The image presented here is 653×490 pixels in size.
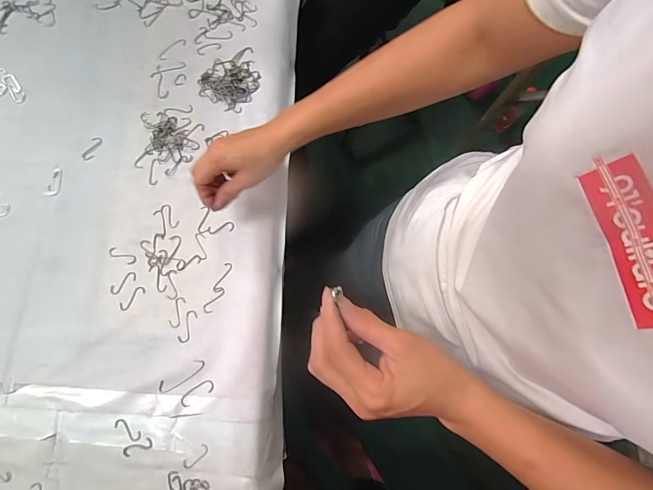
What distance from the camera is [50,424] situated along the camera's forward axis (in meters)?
0.426

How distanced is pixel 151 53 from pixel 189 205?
25.2 cm

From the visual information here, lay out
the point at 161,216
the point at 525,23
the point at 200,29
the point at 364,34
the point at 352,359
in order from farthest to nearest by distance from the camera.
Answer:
the point at 364,34 > the point at 200,29 > the point at 161,216 > the point at 525,23 > the point at 352,359

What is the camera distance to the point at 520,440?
0.271 m

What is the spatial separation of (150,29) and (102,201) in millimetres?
279

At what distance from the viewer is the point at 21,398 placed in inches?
16.94

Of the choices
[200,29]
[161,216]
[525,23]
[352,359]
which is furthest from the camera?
[200,29]

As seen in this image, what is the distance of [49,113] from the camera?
1.696 feet

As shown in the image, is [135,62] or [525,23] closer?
[525,23]

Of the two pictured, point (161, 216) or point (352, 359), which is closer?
point (352, 359)

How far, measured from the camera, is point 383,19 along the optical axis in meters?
0.746

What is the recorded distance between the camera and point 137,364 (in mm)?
448

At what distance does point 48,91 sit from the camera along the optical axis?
52.6cm

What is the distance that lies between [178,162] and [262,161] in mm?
183

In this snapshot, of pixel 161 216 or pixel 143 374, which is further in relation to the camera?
pixel 161 216

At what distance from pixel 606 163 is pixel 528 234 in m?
0.057

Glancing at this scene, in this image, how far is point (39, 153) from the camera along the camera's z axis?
502 mm

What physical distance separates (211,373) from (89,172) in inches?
12.76

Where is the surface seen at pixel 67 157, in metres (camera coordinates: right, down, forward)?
(-0.365, -0.123, 0.503)

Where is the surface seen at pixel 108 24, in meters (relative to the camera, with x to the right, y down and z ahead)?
(-0.335, -0.336, 0.551)

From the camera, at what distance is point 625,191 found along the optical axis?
195 millimetres

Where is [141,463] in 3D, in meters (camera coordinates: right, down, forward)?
(-0.217, 0.255, 0.423)

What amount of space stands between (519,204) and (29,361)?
0.553 metres
